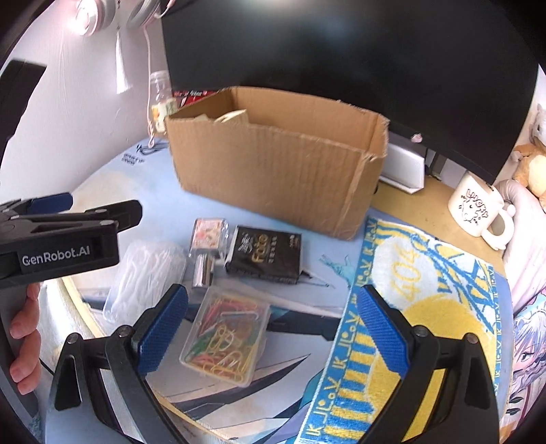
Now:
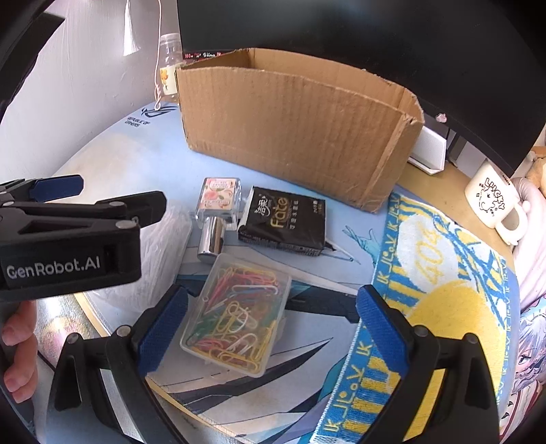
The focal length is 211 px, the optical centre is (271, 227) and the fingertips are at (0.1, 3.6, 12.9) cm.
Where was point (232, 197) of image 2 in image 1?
[219, 236]
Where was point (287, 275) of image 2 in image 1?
[266, 302]
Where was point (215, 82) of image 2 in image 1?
[199, 132]
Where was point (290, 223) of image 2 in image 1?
[269, 258]
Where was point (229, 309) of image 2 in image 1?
[218, 332]
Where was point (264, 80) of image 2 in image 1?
[239, 132]
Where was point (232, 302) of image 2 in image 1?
[221, 326]
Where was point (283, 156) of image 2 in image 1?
[262, 196]
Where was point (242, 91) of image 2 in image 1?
[222, 141]
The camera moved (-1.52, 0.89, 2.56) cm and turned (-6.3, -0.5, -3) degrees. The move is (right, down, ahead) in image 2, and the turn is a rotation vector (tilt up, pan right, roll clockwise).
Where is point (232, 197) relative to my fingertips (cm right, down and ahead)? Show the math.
In image 1: (219, 236)
Lens distortion: too large to triangulate
Estimated depth ≈ 16.3 cm
Right of the camera = (x - centre x) · depth / focal length = (232 - 271) · 16.3 / 211 = -3.0 cm
Down from the camera = (y - centre y) · depth / focal length = (197 - 227) · 16.3 / 211 = -2.3 cm
Offset = (right, down, depth) - fingertips = (-3.0, -2.3, 16.3) - (0.1, 3.6, 12.9) = (-3.1, -5.9, 3.4) cm
Between the fingers? no
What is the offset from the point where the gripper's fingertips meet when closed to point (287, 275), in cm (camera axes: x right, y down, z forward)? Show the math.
In image 1: (266, 302)
Lens distortion: small
Corrected for the turn = (266, 302) rotated by (6.3, 0.5, 3) degrees = (265, 276)
Disparity in x = 265 - 287 = -22 px
Pixels from centre = 265 - 271 = -6 px
Depth = (focal length · move right - pixels from centre · move ahead) / disparity = (211 · (-1.52) - (-6) · 2.56) / (-22) = (-320.72 - (-15.36)) / (-22) = -305.36 / (-22) = 13.9 cm
Right of the camera = (x - centre x) · depth / focal length = (287 - 271) · 13.9 / 211 = 1.1 cm
Down from the camera = (y - centre y) · depth / focal length = (275 - 227) · 13.9 / 211 = 3.2 cm
Offset = (right, down, depth) - fingertips = (1.1, 3.2, 13.9) - (0.1, 3.6, 12.9) = (1.0, -0.4, 1.0) cm
Between the fingers? maybe
